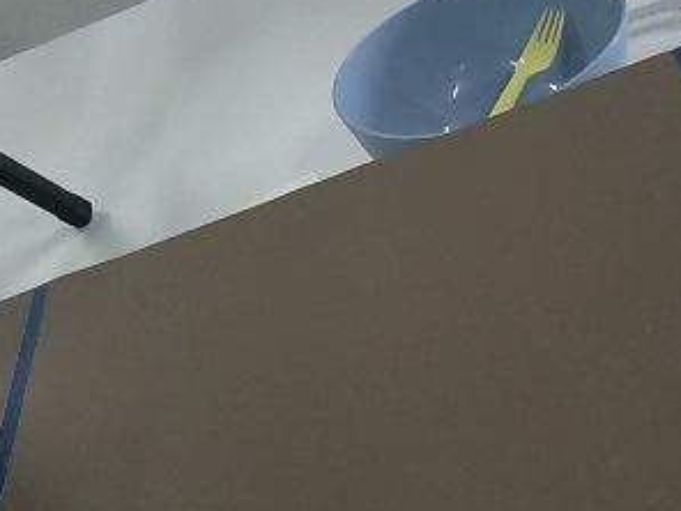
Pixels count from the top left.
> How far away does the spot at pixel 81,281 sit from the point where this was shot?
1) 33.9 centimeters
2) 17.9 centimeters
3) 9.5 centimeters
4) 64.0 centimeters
4
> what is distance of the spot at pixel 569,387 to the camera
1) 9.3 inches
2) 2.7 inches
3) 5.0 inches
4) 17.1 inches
4
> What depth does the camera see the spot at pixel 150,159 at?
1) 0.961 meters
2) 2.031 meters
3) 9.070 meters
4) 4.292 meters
1
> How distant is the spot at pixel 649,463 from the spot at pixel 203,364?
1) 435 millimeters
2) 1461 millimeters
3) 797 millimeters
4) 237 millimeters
4
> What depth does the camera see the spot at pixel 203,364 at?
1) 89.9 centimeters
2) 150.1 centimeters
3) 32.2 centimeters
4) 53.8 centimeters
4
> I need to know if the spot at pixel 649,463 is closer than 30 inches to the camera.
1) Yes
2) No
1
